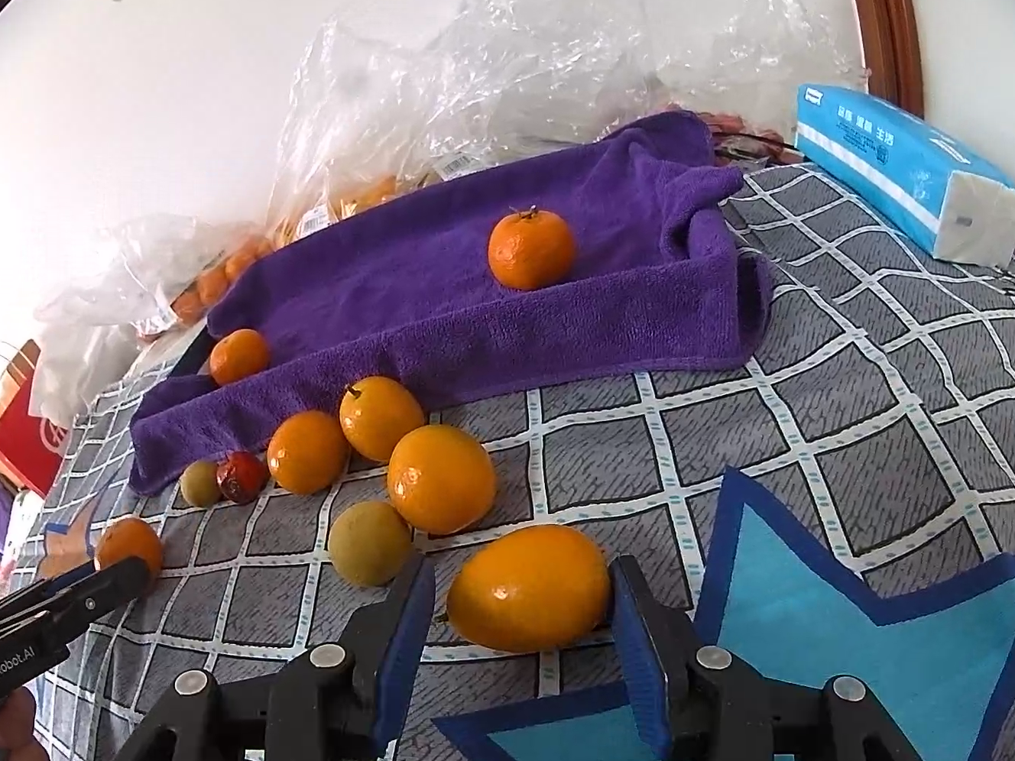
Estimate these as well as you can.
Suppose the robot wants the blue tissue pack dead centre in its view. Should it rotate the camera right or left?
right
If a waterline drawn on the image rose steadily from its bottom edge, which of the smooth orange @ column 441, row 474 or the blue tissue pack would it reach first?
the smooth orange
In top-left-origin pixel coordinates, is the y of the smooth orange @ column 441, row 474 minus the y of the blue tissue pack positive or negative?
positive
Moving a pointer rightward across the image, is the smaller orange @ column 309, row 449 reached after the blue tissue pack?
no
